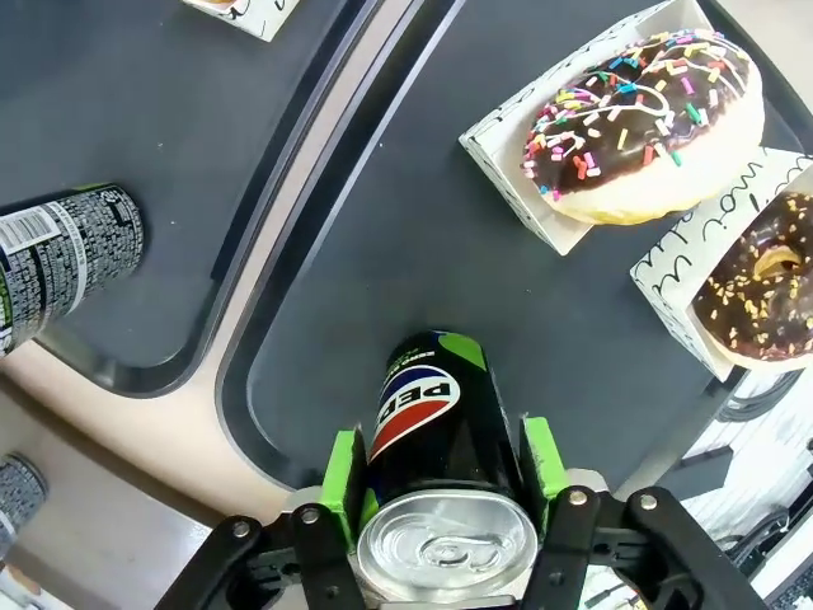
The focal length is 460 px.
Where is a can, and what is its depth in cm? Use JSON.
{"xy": [450, 536], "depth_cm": 10.8}
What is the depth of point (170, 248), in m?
0.204
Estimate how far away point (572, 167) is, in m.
0.125
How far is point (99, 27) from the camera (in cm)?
16.0
